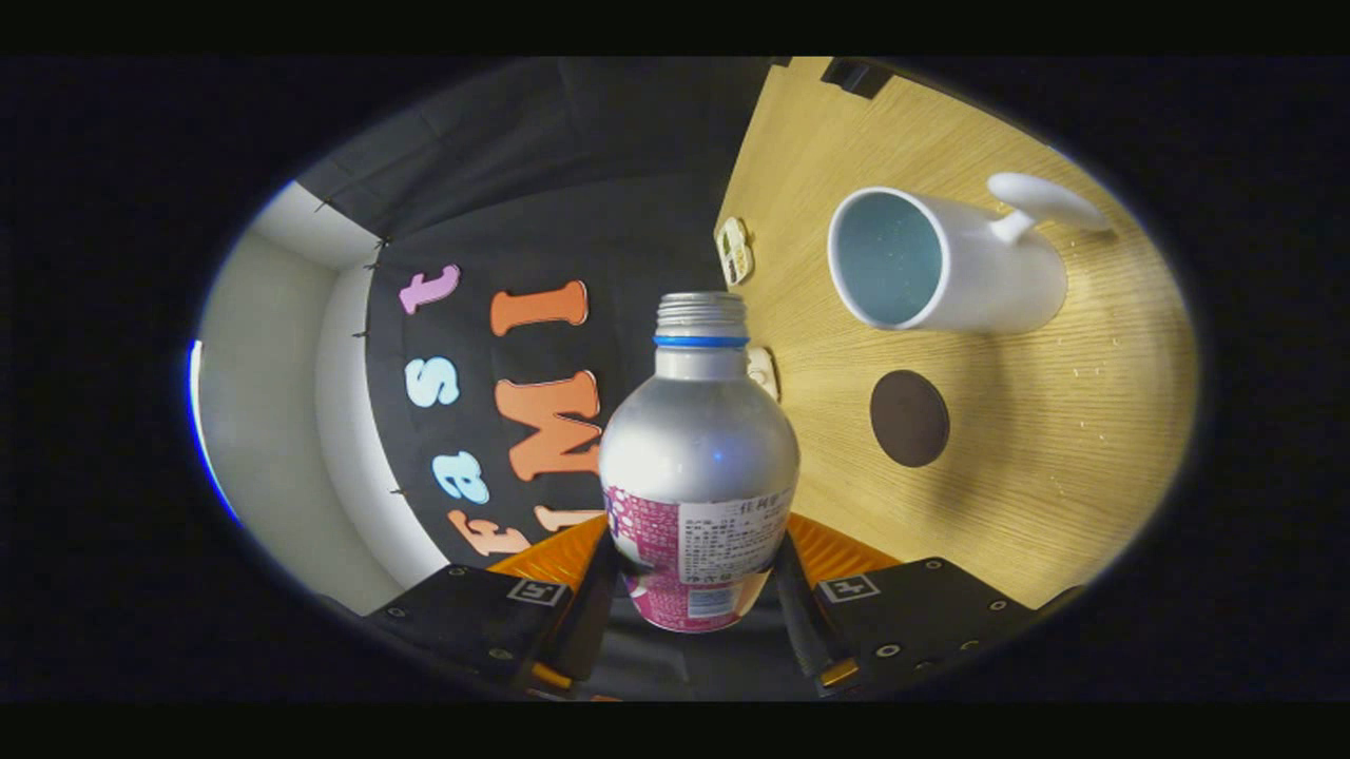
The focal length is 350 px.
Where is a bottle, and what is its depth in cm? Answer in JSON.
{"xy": [698, 464], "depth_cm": 8.3}
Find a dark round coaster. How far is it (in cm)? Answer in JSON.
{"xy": [909, 417], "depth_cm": 19.8}
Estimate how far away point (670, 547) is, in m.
0.090
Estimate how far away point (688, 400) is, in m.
0.091
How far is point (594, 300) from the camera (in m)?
0.796
